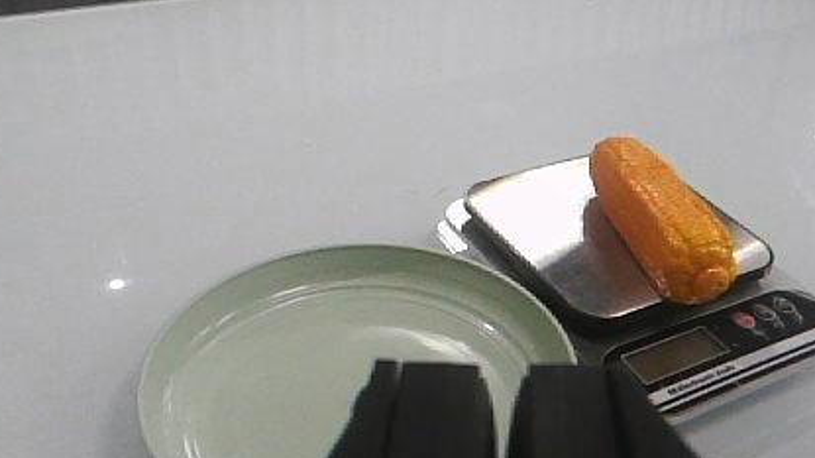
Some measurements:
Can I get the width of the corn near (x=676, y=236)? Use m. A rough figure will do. 0.04 metres
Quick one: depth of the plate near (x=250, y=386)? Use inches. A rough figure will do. 18 inches
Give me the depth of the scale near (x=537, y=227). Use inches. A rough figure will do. 21 inches
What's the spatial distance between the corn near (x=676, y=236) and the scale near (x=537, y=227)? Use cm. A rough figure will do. 9 centimetres
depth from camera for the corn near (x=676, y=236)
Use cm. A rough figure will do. 48 centimetres
